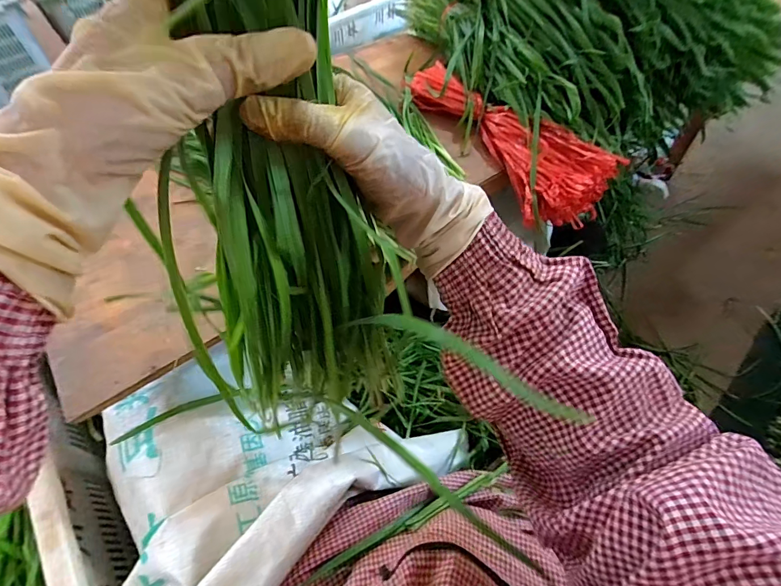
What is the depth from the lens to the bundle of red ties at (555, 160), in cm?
57.3
